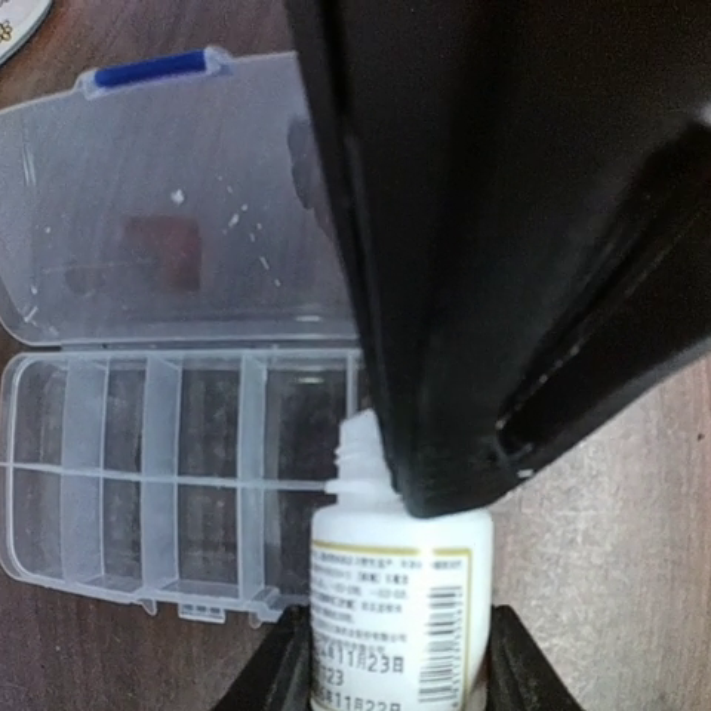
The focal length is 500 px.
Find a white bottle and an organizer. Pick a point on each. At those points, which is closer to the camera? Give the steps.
White bottle: at (400, 584), depth ≈ 7.1 cm
Organizer: at (144, 225), depth ≈ 10.4 cm
Comparison: 7.1 < 10.4
Closer to the camera: white bottle
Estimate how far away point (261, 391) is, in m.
0.130
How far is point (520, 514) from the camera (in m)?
0.125
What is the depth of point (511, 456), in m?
0.061
